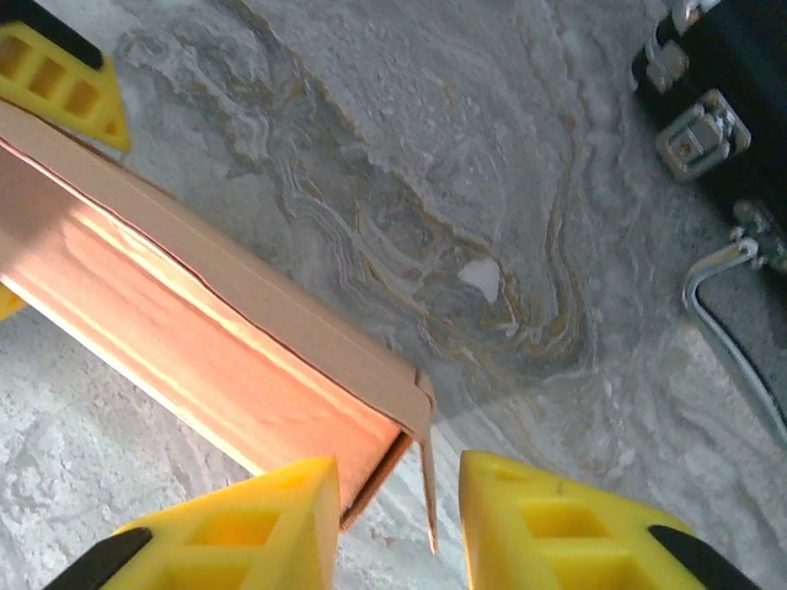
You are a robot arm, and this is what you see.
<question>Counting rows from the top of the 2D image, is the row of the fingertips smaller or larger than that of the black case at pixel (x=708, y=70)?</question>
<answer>larger</answer>
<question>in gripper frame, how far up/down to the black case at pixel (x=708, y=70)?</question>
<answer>up 7.2 cm</answer>
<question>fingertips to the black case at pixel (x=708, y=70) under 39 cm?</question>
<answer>yes</answer>
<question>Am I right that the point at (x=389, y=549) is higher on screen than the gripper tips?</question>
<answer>no</answer>
